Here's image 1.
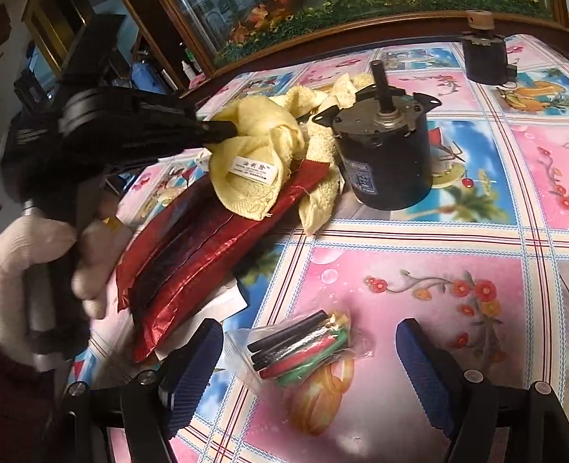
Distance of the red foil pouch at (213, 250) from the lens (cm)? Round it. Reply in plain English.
It's 16 cm away.
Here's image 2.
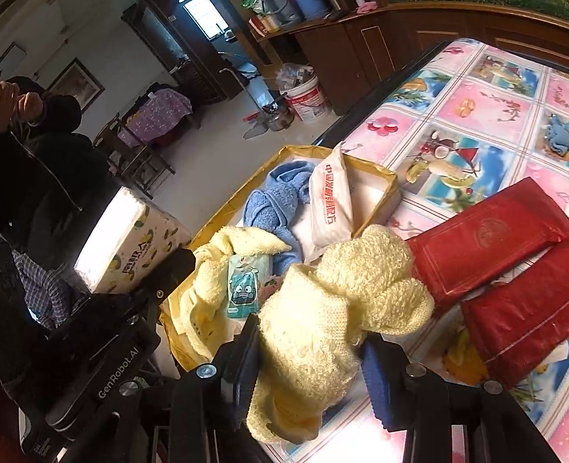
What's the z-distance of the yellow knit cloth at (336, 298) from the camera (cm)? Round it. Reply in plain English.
I'd estimate 8 cm.
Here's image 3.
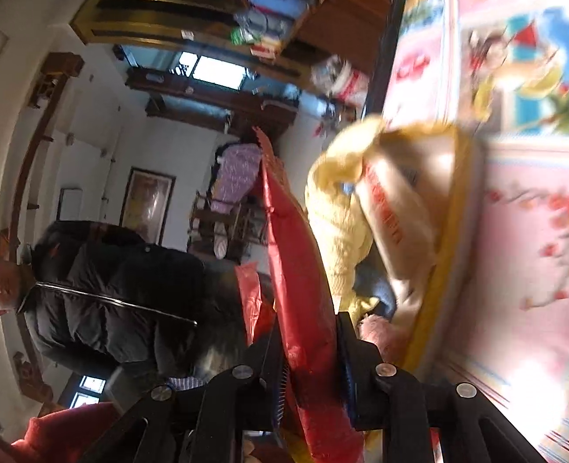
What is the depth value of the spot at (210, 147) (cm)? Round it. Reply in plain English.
It's 479 cm away.
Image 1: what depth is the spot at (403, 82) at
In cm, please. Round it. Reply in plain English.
28 cm or so.
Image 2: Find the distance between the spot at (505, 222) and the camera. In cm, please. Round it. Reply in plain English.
Roughly 19 cm from the viewpoint.
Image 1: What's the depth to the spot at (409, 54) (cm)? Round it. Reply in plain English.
35 cm, roughly.
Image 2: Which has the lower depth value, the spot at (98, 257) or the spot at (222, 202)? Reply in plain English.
The spot at (98, 257), I think.
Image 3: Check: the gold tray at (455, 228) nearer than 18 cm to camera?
Yes.
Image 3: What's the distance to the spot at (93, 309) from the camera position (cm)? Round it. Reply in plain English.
It's about 61 cm away.
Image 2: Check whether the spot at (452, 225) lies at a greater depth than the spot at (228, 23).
No.
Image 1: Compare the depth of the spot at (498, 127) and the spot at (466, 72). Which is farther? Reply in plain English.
the spot at (466, 72)
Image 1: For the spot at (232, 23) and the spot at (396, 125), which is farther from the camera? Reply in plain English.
The farther one is the spot at (232, 23).
